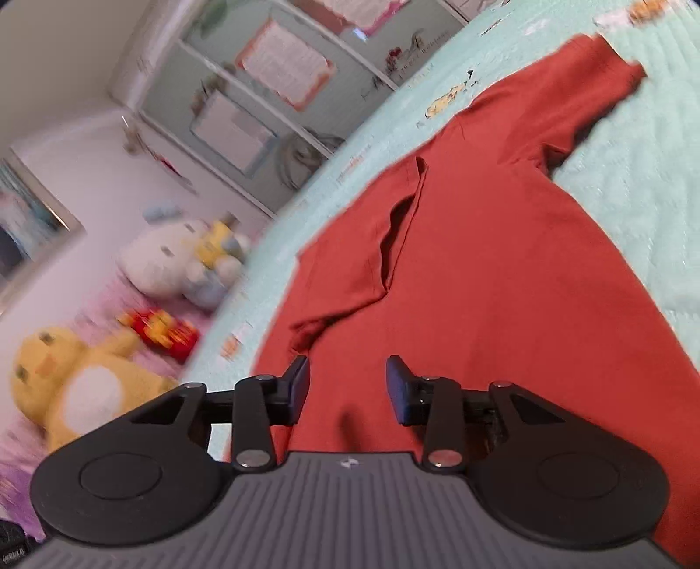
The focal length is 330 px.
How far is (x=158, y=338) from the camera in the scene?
1074 millimetres

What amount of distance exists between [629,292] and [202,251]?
1420 mm

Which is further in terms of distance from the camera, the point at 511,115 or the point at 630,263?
the point at 511,115

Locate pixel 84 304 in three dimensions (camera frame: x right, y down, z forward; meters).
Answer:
(-1.142, 0.078, 1.057)

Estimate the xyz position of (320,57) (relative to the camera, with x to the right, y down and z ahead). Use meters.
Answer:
(-0.203, -1.531, 1.800)

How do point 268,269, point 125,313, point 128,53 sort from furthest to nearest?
point 128,53 > point 125,313 > point 268,269

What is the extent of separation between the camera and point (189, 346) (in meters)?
1.142

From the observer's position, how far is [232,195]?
7.927 feet

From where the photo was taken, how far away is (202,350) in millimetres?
962

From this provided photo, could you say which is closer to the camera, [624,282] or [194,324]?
[624,282]

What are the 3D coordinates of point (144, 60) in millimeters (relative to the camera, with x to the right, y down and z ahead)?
(-1648, -1802, 1733)

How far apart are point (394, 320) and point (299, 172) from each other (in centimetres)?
235.0

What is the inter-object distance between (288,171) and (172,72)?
4.261ft

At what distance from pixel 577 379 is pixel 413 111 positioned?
0.627 metres

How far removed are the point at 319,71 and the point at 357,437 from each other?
7.569ft

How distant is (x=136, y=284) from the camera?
3.870 feet

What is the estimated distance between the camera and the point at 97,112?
1735 mm

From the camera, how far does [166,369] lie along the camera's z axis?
44.07 inches

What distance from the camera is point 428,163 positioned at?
0.310 metres

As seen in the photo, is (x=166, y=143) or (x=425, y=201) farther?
(x=166, y=143)

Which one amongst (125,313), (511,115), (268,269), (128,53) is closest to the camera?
(511,115)

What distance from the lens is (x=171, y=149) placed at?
2.151 meters

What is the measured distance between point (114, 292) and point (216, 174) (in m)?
1.514
